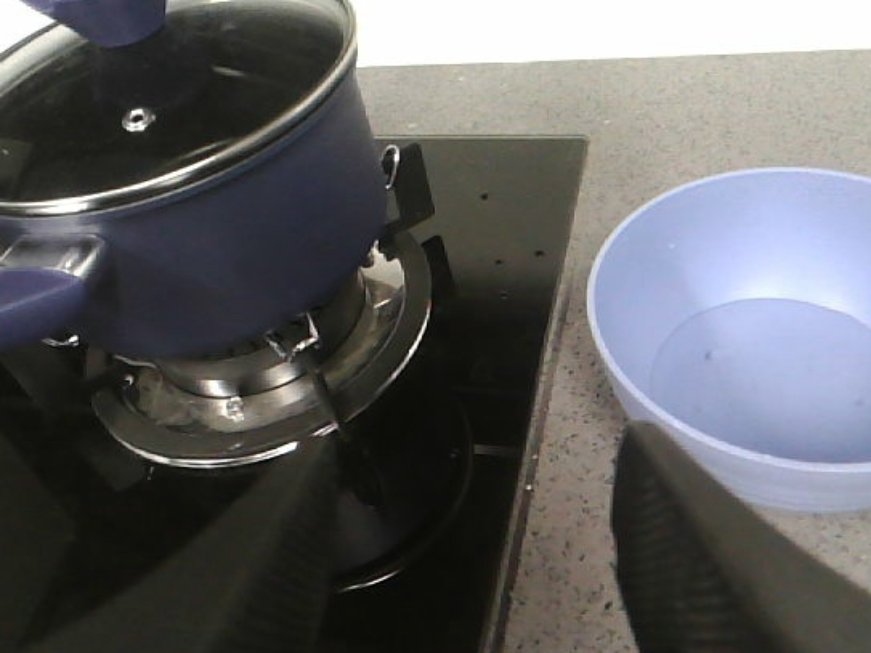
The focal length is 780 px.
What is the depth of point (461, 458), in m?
0.334
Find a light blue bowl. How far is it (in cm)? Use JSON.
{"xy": [789, 318], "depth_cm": 35.2}
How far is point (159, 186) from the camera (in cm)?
25.9
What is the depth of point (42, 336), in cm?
25.0
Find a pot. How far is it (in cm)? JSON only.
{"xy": [174, 170], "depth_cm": 26.0}
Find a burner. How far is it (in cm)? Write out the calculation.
Location: (238, 406)
Endpoints: (111, 431), (428, 309)
Span in the image = √((428 − 111)² + (431 − 309)²) = 340 px
Physical span ≈ 15.8 cm
Depth = focal length × physical span / span in the image = 780 × 15.8 / 340 = 36.2 cm
